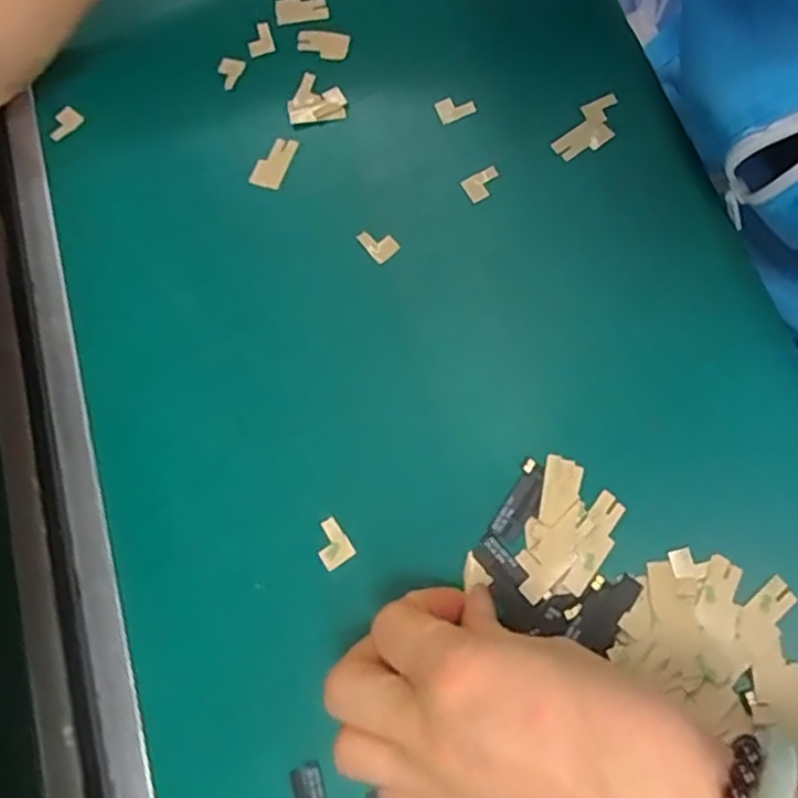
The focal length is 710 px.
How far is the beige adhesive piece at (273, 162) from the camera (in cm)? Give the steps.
Edges: (284, 138), (262, 188)
Actual span ≈ 2.7 cm
Apparent span = √((284 - 262)² + (188 - 138)²) = 55 px
Distance = focal length · actual span / apparent span = 710 · 2.7 / 55 = 34.9 cm
